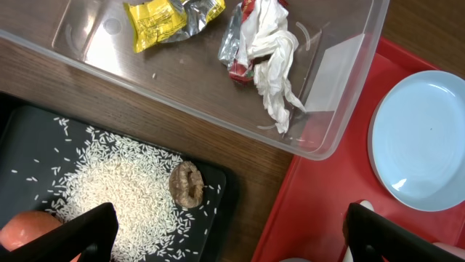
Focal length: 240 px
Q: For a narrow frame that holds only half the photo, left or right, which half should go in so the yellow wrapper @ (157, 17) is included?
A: left
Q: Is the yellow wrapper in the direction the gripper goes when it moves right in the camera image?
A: no
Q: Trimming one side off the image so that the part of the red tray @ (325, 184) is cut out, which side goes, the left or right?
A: right
